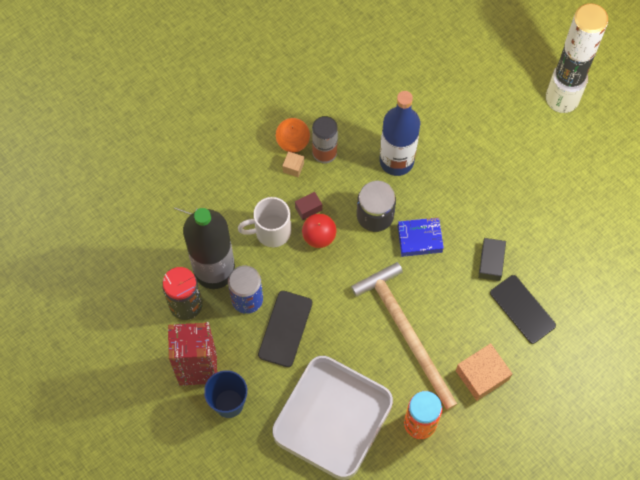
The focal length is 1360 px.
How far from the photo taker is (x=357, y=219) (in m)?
2.884

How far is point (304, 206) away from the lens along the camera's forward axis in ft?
9.392

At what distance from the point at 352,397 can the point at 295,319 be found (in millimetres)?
201

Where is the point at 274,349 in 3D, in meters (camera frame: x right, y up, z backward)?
(-0.093, -0.224, -2.784)

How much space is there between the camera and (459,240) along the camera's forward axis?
9.436ft

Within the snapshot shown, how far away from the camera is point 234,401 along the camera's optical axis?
9.024 feet

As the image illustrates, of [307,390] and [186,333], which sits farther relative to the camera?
[307,390]

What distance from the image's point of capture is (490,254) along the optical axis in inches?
111.30

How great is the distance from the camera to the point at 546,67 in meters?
3.019

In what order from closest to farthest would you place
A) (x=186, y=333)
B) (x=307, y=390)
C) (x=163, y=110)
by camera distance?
(x=186, y=333), (x=307, y=390), (x=163, y=110)

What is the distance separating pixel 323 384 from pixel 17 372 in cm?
62.5

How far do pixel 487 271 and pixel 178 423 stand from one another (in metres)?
0.705

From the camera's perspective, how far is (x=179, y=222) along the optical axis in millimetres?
2891

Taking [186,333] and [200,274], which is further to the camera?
[200,274]

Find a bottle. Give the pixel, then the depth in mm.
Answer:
[399,137], 2749 mm

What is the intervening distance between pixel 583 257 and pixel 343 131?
0.582 meters

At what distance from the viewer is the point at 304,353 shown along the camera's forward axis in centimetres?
279.0

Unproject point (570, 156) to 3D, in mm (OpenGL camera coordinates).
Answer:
(542, 181, -2944)

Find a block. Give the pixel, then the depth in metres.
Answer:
[492,259], 2.823 metres
